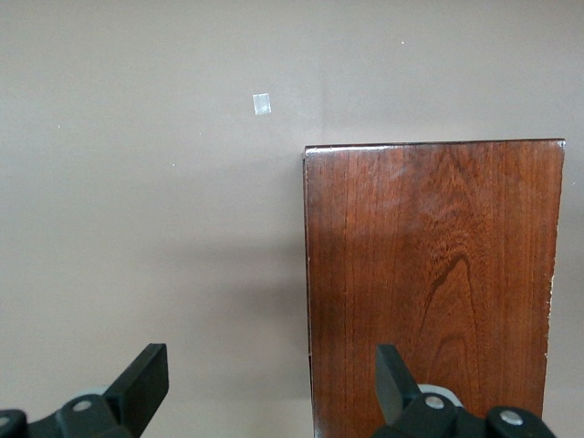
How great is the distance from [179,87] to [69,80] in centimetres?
16.5

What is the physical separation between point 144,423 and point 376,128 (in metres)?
0.505

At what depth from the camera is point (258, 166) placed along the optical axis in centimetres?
55.1

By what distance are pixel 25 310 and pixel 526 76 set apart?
88.5 cm

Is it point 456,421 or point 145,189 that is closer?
point 456,421

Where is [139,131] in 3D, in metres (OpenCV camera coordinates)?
(-0.239, -0.140, 0.541)

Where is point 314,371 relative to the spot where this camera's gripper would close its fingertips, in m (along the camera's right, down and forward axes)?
(0.031, 0.098, 0.216)

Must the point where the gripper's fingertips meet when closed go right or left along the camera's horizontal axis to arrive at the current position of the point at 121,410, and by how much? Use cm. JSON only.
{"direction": "left", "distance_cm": 4.6}

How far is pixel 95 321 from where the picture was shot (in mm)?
587

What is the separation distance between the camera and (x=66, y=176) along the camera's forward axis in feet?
1.805

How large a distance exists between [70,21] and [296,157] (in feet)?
1.267

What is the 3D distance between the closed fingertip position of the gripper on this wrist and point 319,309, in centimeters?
20.8

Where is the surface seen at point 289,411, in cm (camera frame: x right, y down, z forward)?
(-0.9, 33.0, 61.4)

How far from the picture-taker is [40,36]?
0.519 m

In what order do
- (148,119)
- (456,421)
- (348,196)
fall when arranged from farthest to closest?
1. (148,119)
2. (348,196)
3. (456,421)

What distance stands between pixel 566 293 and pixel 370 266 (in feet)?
1.473

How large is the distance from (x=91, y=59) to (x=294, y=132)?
322 millimetres

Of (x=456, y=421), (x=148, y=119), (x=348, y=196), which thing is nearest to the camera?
(x=456, y=421)

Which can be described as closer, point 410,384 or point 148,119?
point 410,384

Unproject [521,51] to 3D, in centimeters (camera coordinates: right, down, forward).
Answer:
(34.3, -25.9, 53.0)

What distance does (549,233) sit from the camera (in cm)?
35.8

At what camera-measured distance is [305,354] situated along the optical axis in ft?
1.956

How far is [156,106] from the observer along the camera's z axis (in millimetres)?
536

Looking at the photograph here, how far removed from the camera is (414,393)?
4.50 inches

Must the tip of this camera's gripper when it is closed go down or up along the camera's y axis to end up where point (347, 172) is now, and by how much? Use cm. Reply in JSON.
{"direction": "up", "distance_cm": 11.1}

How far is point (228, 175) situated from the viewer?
553 millimetres
